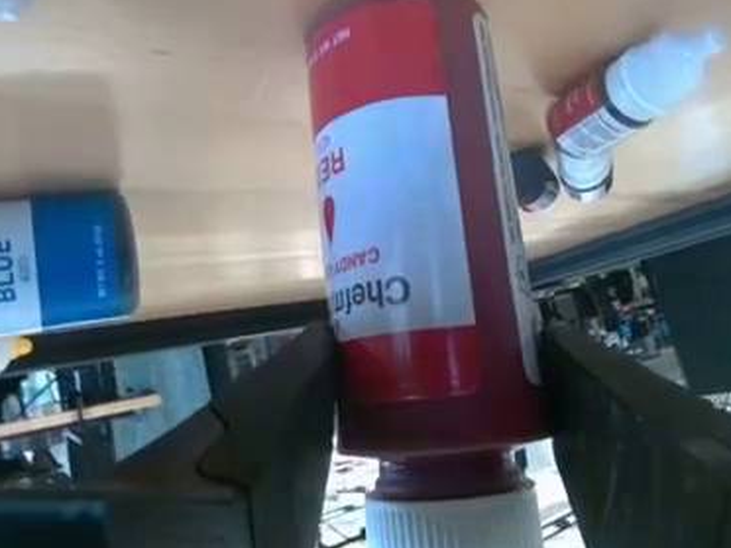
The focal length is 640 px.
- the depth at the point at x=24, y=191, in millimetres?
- 162mm or so.
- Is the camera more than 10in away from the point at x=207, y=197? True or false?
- False.
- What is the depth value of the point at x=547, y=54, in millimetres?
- It's roughly 147mm from the lens.
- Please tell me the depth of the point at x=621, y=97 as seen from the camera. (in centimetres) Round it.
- 15cm.
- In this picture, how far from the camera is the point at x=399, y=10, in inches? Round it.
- Roughly 4in.
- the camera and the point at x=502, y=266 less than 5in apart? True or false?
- True.
